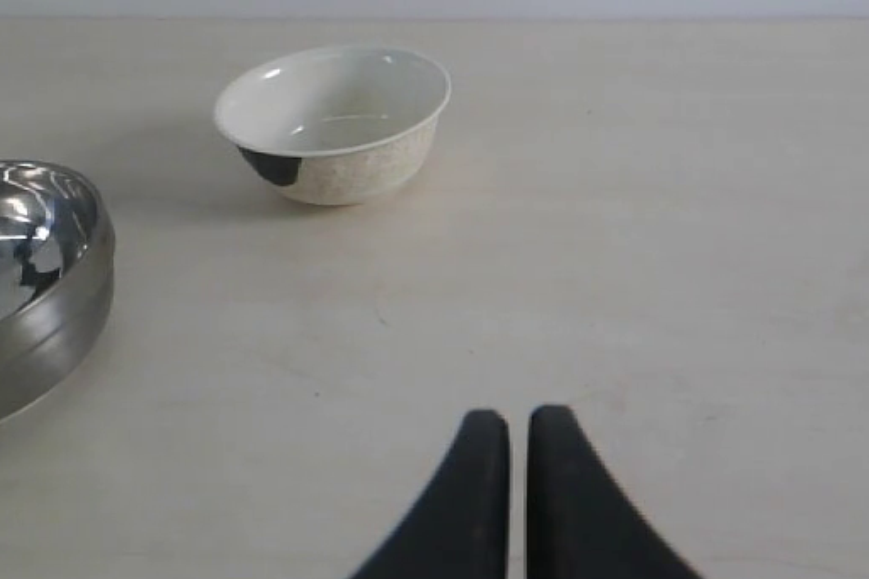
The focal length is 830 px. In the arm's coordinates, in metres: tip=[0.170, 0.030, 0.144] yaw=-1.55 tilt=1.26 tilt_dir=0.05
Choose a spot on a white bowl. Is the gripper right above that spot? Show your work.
White bowl: at (332, 126)
Going straight down, the gripper lands: below the image
Offset right in the image ≈ -0.118 m
Offset up in the image ≈ 0.365 m
Image right, in the arm's axes = (cos(yaw), sin(yaw)) = (cos(-1.55), sin(-1.55)) = (0.021, -1.000)
Image up, in the arm's axes = (-sin(yaw), cos(yaw)) = (1.000, 0.021)
Move = offset right * image right + offset up * image up = -0.118 * (0.021, -1.000) + 0.365 * (1.000, 0.021) = (0.363, 0.126) m
Target = tip + move = (0.170, 0.030) + (0.363, 0.126) = (0.533, 0.156) m
Distance to move = sqrt(0.363^2 + 0.126^2) = 0.384 m
Lined up (within 0.02 m)? 0.384 >= 0.02, so no
